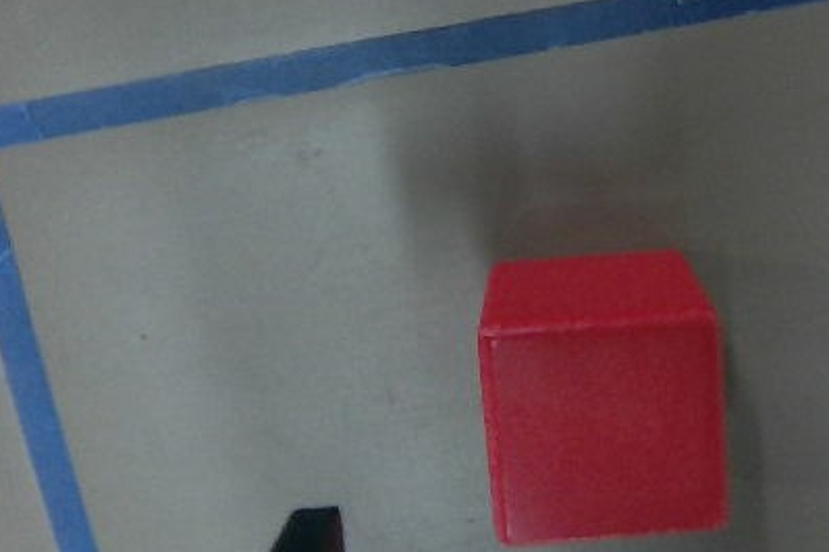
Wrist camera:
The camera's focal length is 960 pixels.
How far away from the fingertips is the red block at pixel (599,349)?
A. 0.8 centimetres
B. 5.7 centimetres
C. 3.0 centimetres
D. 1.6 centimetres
C
